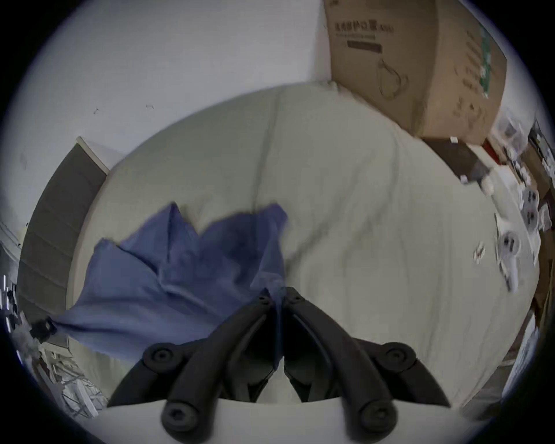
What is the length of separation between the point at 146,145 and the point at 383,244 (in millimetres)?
996

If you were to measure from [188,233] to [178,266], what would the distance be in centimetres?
5.7

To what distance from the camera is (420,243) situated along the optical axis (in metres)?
0.170

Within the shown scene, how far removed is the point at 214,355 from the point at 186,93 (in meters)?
0.940

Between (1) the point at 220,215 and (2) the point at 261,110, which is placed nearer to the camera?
(1) the point at 220,215

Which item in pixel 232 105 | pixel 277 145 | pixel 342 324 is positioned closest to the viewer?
pixel 342 324

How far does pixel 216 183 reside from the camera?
0.298 metres

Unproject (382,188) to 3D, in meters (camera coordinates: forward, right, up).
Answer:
(0.225, 0.168, 0.054)

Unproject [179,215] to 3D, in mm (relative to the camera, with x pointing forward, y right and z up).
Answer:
(262, -176, 13)

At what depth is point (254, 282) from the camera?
0.189m

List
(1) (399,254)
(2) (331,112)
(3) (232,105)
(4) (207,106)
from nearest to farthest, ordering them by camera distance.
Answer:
(1) (399,254), (2) (331,112), (3) (232,105), (4) (207,106)

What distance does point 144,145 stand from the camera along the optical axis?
2.018 feet

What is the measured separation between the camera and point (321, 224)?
21.4cm

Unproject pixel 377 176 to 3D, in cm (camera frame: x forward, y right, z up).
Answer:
(23.8, 16.8, 7.7)

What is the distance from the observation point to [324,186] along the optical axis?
9.64 inches

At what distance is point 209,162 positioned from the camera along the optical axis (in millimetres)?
344

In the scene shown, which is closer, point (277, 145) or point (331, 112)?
point (277, 145)

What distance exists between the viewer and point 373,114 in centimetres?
35.2

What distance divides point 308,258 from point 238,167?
0.221 metres

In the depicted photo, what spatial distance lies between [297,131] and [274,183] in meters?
0.171

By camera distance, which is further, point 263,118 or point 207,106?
point 207,106

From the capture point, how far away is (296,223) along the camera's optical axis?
22.2 cm

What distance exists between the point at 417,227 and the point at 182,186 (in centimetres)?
44.8
